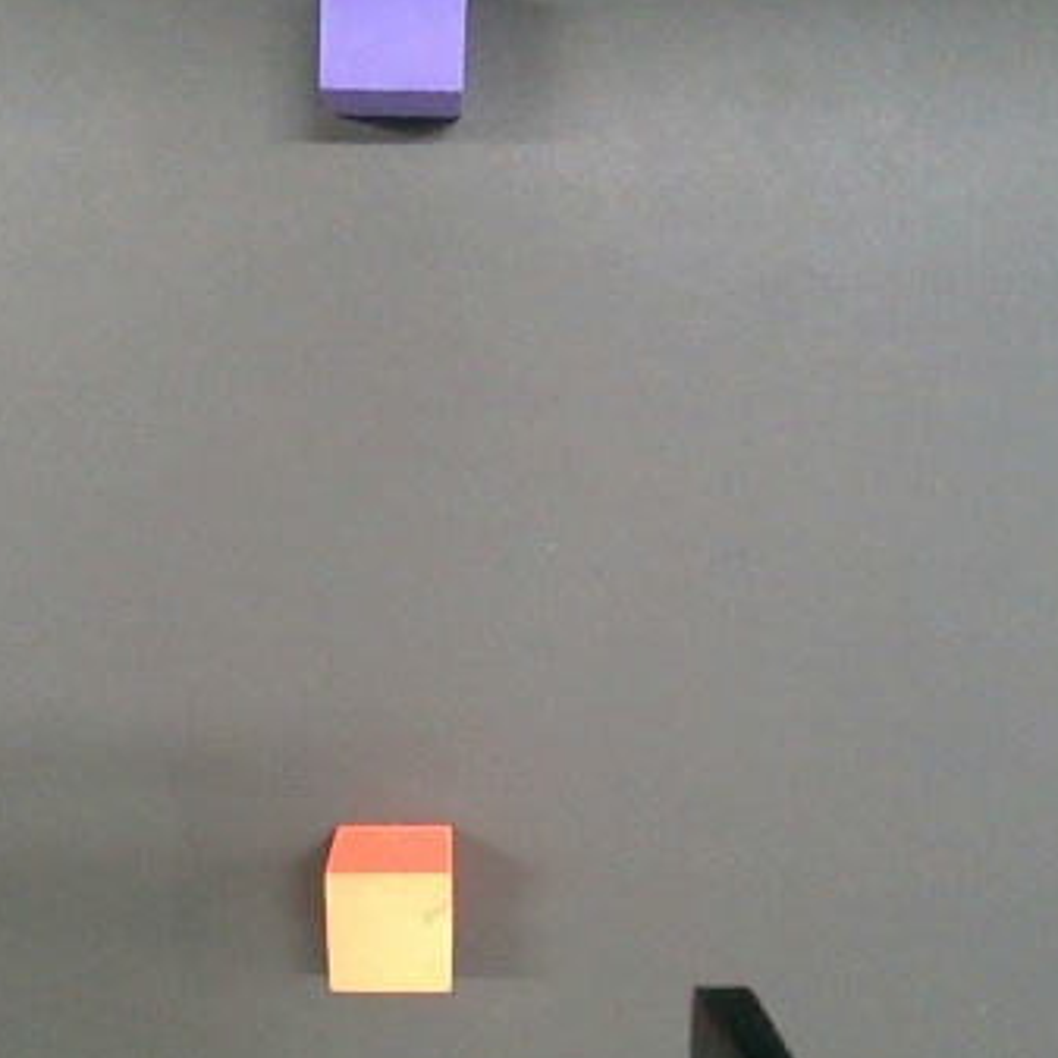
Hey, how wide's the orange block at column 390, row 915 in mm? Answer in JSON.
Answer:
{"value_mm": 63}
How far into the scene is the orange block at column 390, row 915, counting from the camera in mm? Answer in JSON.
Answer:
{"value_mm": 591}
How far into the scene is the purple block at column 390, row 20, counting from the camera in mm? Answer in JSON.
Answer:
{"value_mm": 516}
